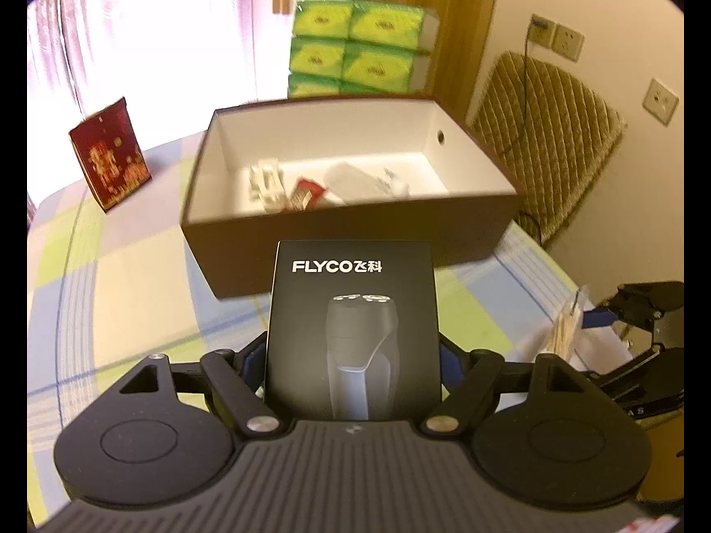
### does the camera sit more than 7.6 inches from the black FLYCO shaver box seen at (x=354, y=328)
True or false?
false

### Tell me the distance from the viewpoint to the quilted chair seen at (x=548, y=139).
24.7 inches

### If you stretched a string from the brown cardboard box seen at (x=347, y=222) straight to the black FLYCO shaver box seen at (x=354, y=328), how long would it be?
5.5 inches

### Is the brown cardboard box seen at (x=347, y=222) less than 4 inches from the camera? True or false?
false

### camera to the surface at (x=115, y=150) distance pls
11.8 inches

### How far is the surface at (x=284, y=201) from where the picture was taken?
15.2 inches

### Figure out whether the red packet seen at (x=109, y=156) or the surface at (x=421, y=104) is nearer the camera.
the red packet seen at (x=109, y=156)

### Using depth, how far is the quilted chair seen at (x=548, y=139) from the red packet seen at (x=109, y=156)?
35.7 inches

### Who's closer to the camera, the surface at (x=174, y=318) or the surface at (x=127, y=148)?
the surface at (x=174, y=318)

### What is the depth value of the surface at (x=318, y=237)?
9.7 inches

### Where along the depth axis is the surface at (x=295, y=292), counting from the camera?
4.8 inches

